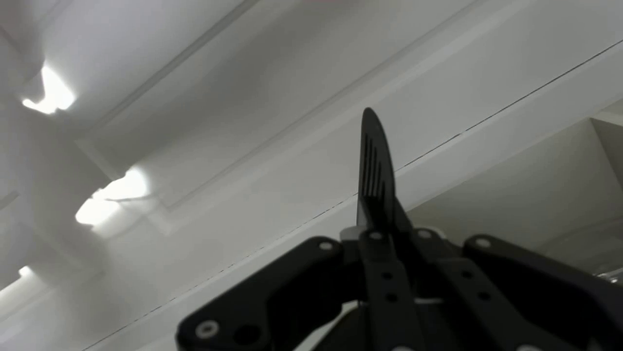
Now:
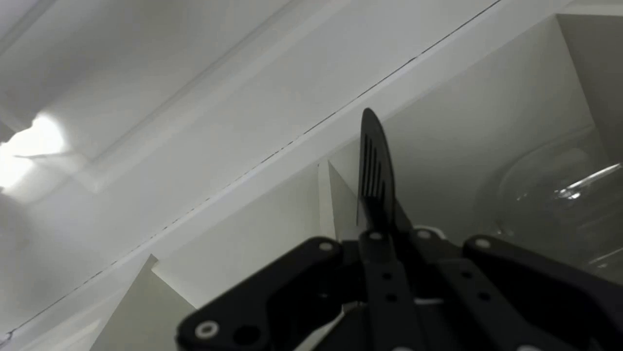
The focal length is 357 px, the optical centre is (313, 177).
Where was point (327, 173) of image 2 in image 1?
hidden
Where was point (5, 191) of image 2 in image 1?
[93, 228]
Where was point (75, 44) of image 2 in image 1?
[170, 113]
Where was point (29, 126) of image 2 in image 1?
[123, 175]
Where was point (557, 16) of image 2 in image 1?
[591, 120]
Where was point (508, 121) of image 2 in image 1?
[548, 206]
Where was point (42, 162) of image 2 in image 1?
[126, 205]
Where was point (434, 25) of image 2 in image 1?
[478, 107]
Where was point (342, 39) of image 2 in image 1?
[394, 116]
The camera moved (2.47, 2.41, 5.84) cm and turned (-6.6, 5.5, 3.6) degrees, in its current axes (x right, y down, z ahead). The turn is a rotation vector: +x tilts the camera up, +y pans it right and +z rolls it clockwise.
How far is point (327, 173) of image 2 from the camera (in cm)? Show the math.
In image 1: hidden, so can't triangulate
Depth by eye ≈ 32.4 cm
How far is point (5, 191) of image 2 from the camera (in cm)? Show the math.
In image 1: (93, 228)
Lens distortion: small
Corrected for the turn = (93, 228) rotated by (6.6, -5.5, -3.6) degrees = (48, 204)
Parallax in x = 48 − 5 = 43 px
Pixels from centre = 48 − 313 = -265 px
Depth = (focal length × move right − pixels from centre × move ahead) ÷ parallax = (357 × 2.47 − (-265) × 5.84) ÷ 43 = (881.79 − (-1547.6)) ÷ 43 = 2429.39 ÷ 43 = 56.5 cm
